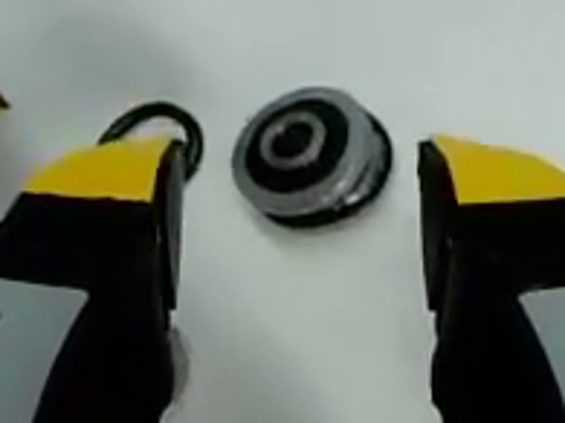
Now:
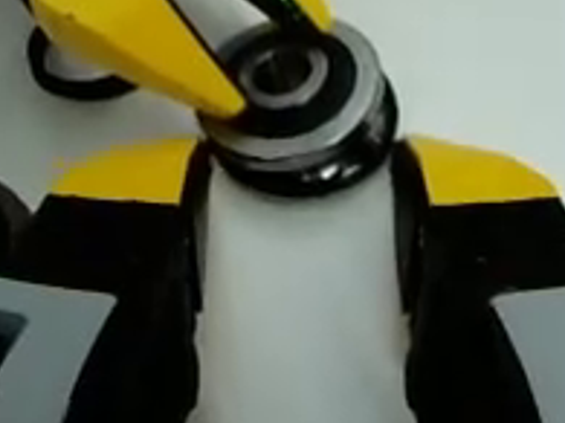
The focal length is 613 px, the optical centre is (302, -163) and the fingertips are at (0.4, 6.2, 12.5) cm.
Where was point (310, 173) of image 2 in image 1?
[326, 209]
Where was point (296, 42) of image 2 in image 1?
[293, 108]
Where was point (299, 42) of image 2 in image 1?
[295, 108]
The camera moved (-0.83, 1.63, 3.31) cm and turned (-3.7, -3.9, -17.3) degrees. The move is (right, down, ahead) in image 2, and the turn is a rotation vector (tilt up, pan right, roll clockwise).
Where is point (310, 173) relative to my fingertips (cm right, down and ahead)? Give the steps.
Match in image 1: (326, 209)
Lens distortion: too large to triangulate
Depth by eye ≈ 11.3 cm
Right of the camera ≈ 0.2 cm
Down from the camera ≈ 6.9 cm
From the fingertips = (right, down, depth) − fingertips = (0.2, 6.9, 11.3) − (0.4, 6.2, 12.5) = (-0.2, 0.7, -1.2) cm
Between the fingers? yes
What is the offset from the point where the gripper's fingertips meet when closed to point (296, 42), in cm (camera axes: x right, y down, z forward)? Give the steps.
Match in image 1: (293, 108)
Lens distortion: too large to triangulate
Depth by eye ≈ 13.2 cm
Right of the camera ≈ -0.1 cm
Down from the camera ≈ 4.6 cm
From the fingertips = (right, down, depth) − fingertips = (-0.1, 4.6, 13.2) − (0.4, 6.2, 12.5) = (-0.5, -1.6, 0.7) cm
Between the fingers? maybe
